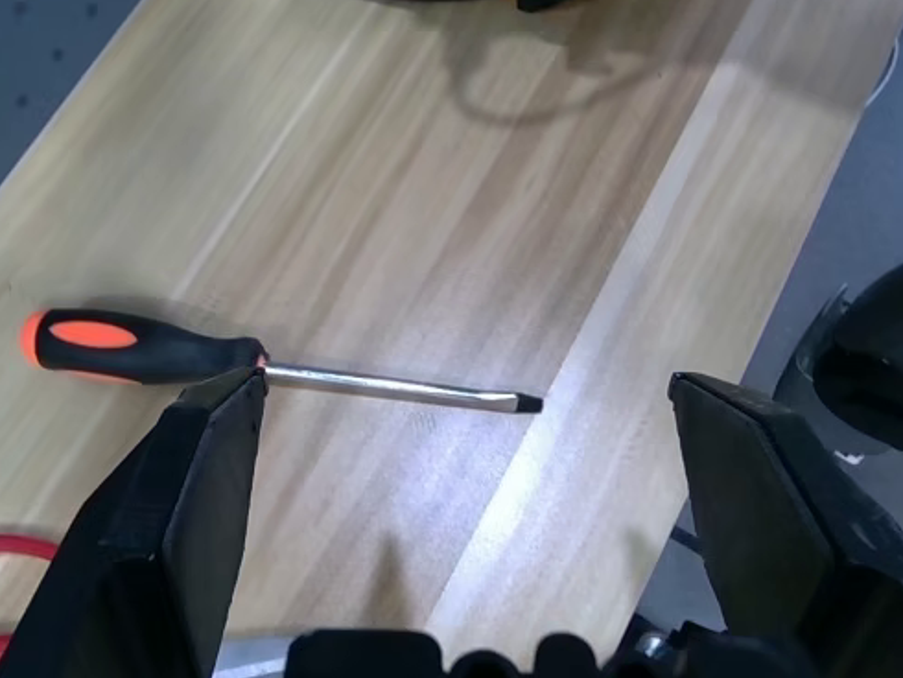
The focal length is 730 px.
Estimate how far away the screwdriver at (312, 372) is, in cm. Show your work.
Physical size ≈ 18.1 cm
Opposite edges: (21, 333), (541, 403)
Size in the image = √((541 - 21)² + (403 - 333)²) = 525 px
Distance = focal length × physical size / size in the image = 730 × 18.1 / 525 = 25.2 cm
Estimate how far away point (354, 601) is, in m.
0.226
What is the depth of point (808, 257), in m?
0.858
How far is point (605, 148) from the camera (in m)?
0.262
